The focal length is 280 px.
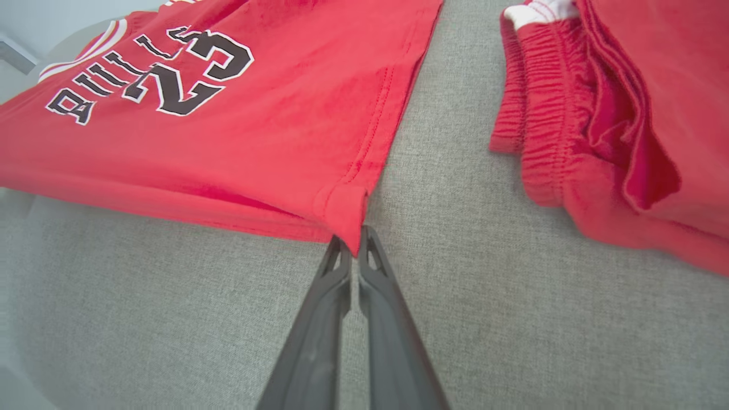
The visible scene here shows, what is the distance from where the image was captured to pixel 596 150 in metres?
0.107

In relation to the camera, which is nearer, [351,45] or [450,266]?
[450,266]

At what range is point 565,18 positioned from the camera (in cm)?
12.5

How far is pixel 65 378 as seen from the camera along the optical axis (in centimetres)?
18.8

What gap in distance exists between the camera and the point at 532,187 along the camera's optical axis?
4.61 inches

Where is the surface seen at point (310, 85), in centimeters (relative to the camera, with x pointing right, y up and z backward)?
(-3.5, 8.0, -18.8)

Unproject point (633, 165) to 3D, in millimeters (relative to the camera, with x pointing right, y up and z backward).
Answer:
(93, 13, -92)

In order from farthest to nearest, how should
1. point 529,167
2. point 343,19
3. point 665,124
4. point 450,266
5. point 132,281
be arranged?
point 343,19, point 132,281, point 450,266, point 529,167, point 665,124

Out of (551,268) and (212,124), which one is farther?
(212,124)

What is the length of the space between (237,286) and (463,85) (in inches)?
7.24

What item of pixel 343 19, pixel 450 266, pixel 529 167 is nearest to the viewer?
pixel 529 167

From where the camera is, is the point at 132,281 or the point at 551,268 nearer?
the point at 551,268

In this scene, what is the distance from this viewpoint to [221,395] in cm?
14.3

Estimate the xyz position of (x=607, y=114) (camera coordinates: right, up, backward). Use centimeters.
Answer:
(9.6, 3.5, -10.5)

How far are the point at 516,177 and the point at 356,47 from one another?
5.53 inches

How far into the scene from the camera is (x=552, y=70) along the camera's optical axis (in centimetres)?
11.9

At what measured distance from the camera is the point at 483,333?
0.406ft

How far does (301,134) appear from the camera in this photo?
0.175 metres

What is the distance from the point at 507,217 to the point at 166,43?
1.005 ft

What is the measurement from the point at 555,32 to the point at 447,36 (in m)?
0.090

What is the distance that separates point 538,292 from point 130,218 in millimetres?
261

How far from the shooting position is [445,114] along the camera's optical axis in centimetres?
16.8

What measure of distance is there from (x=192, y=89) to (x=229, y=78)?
0.029 m
